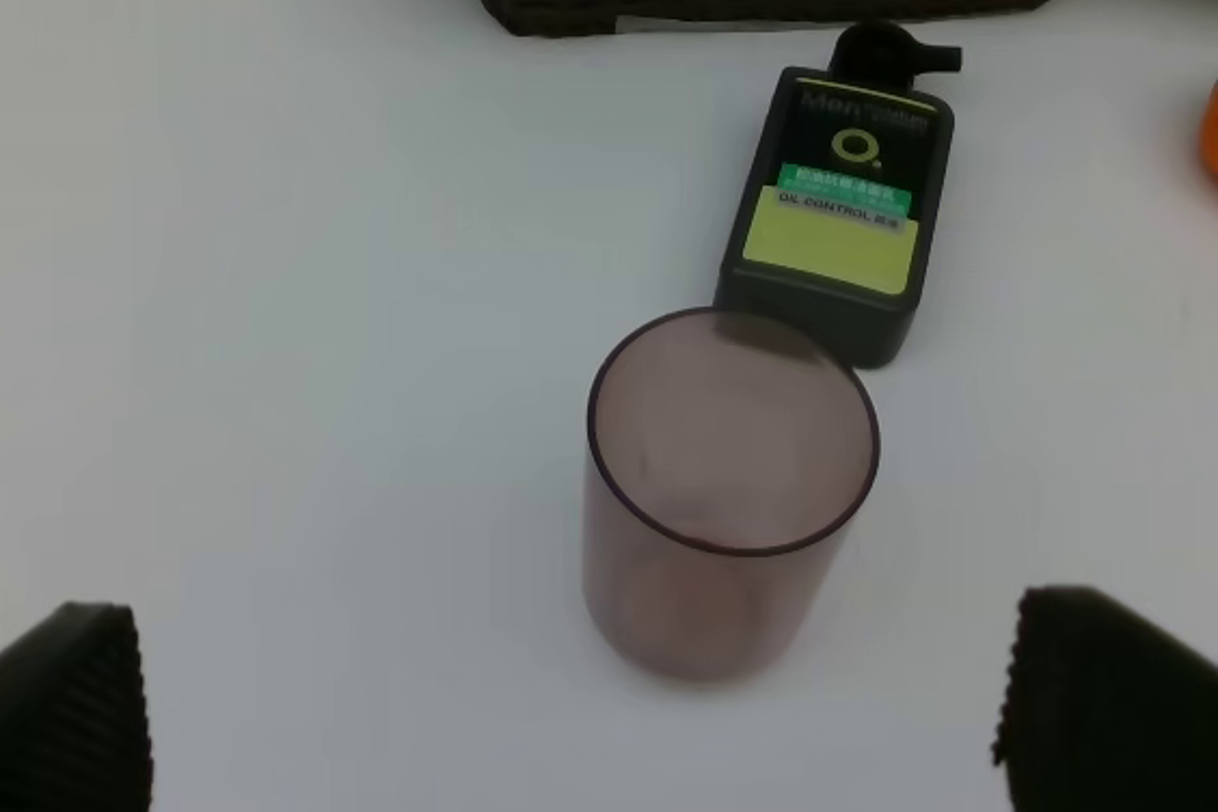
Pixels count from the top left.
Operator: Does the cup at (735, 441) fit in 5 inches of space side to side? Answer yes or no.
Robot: Yes.
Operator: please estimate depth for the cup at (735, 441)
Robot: 0.363 metres.
